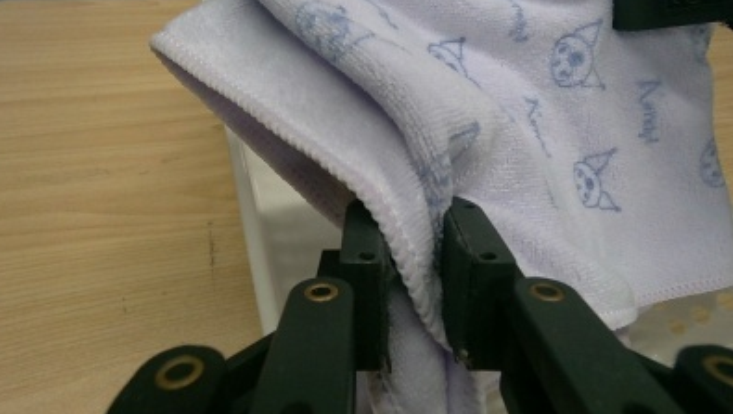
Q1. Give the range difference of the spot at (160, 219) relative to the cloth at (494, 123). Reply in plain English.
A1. 11.2 centimeters behind.

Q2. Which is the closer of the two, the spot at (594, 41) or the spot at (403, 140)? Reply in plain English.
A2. The spot at (403, 140), it seems.

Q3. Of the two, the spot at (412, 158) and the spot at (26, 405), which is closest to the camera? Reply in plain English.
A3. Closer: the spot at (412, 158)

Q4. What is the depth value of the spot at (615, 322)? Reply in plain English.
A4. It's 13.3 centimeters away.

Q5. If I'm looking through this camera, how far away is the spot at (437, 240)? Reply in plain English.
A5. I'd estimate 9.6 centimeters.

